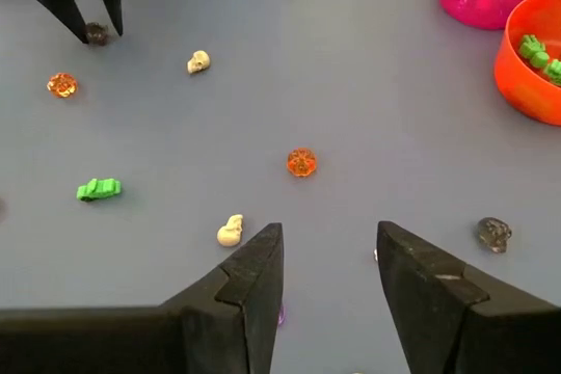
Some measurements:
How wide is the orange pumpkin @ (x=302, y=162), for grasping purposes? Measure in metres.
0.023
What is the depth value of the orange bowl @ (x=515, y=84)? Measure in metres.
0.266
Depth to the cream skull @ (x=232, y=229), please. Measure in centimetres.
24.0
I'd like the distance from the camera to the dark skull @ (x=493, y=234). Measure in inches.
9.0
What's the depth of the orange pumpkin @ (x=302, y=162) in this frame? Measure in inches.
10.4
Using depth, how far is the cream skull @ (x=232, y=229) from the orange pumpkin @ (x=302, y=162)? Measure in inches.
2.9
